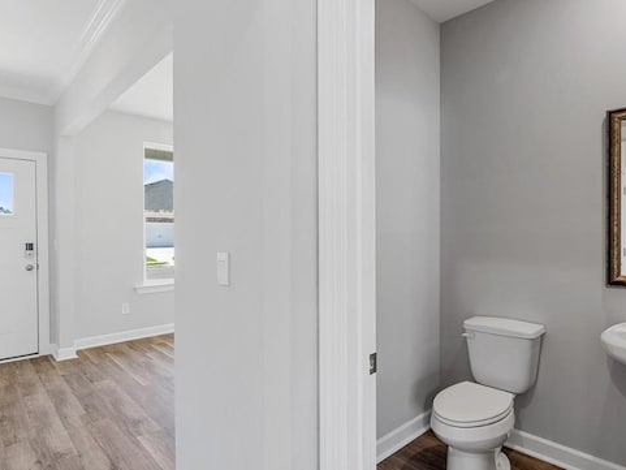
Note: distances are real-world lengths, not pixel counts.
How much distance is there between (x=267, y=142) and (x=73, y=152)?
12.5ft

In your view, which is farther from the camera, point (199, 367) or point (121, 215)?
point (121, 215)

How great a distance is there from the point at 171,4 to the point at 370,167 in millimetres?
1342

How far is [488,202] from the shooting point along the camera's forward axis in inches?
90.3

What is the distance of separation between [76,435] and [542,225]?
297cm

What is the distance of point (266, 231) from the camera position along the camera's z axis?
1.15m

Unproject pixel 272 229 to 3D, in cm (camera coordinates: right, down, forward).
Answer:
(-11, -1, 112)

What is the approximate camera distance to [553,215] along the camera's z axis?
2.03 metres

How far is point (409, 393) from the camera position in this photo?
232cm

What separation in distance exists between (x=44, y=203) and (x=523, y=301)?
441cm

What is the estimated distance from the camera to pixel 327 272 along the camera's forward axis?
1.02 meters

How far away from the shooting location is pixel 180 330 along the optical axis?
5.38 ft

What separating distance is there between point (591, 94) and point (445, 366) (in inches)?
68.3

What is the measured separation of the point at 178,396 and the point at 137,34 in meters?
1.85

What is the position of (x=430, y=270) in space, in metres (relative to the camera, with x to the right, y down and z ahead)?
(0.74, 0.22, 2.48)

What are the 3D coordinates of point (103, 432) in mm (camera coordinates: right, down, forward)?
(-1260, 1201, 2601)

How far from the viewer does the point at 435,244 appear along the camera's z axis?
2.51 metres

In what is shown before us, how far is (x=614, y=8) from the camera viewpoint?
1.82 m

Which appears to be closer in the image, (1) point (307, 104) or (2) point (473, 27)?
(1) point (307, 104)

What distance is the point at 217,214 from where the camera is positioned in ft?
4.50

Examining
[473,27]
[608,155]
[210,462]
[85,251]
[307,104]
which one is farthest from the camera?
[85,251]

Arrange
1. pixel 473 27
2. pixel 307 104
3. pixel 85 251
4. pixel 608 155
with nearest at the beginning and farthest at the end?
1. pixel 307 104
2. pixel 608 155
3. pixel 473 27
4. pixel 85 251
